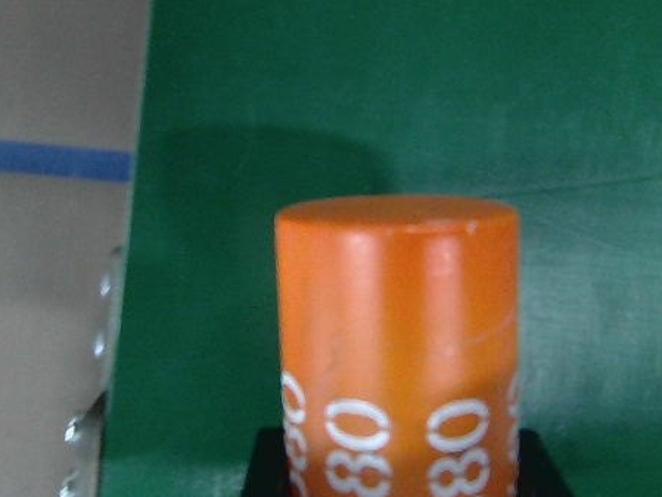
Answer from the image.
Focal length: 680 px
which direction should the robot hand go, and how much, to face the orange cylinder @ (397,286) straight on Answer: 0.4 cm left, 5.1 cm up
